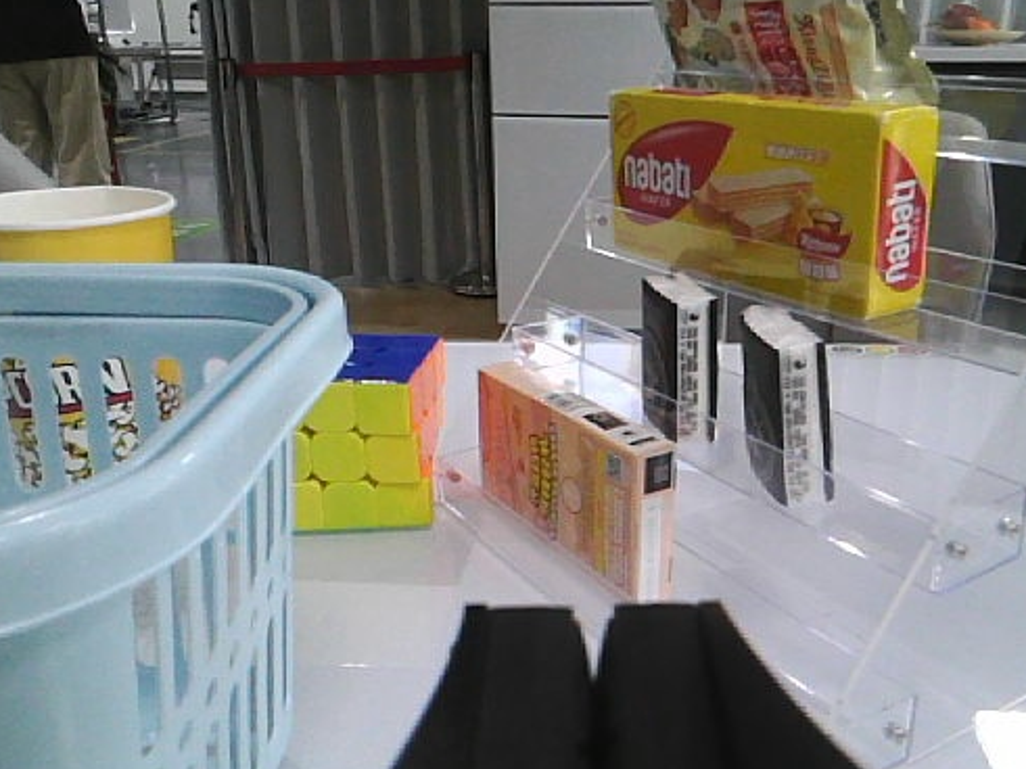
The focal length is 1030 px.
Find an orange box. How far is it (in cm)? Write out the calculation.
Position in the image: (778, 195)
Edge pixels: (762, 291), (775, 97)
Apparent size = √((775 - 762)² + (291 - 97)²) = 194 px
True size ≈ 9.2 cm
Depth = focal length × true size / apparent size = 1030 × 9.2 / 194 = 48.8 cm
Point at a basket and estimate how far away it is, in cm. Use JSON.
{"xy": [105, 552], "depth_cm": 19.8}
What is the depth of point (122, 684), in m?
0.229
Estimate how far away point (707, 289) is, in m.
0.545
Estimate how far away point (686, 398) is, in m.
0.499
